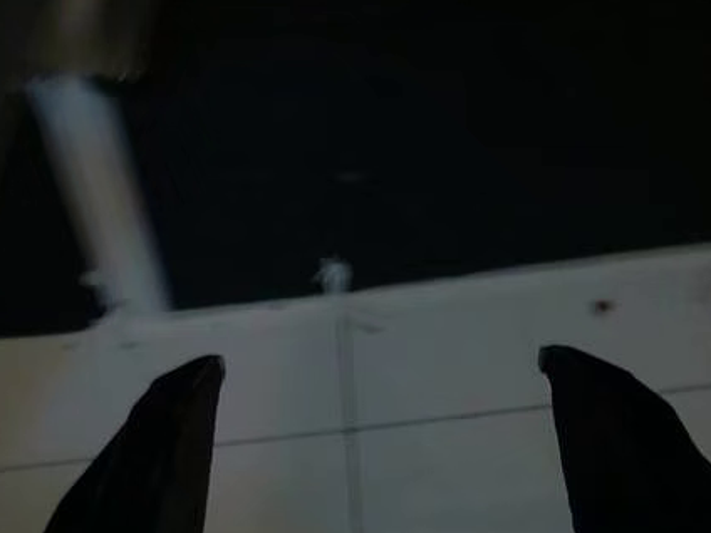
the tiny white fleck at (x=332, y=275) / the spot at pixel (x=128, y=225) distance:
18.7 centimeters.
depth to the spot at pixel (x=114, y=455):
8.2 centimeters.
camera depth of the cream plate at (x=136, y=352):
Not in the image.
